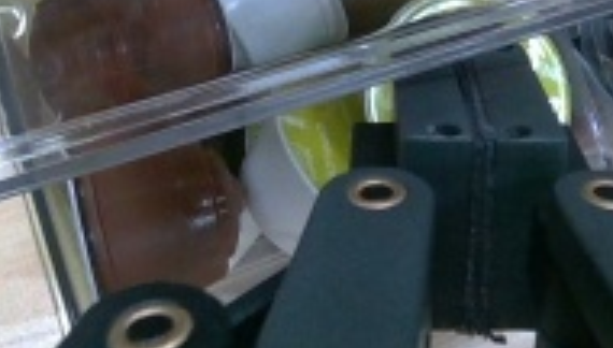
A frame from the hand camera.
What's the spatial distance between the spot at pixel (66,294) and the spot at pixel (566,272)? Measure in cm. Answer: 10.1 centimetres
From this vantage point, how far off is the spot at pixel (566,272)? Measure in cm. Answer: 7.2 centimetres
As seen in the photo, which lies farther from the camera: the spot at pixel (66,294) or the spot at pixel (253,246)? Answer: the spot at pixel (253,246)
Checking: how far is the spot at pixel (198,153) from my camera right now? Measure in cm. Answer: 16.3 centimetres
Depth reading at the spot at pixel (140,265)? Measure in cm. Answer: 15.1 centimetres
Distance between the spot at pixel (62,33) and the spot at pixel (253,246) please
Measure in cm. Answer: 6.6 centimetres
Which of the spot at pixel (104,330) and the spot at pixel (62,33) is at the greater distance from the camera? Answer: the spot at pixel (62,33)
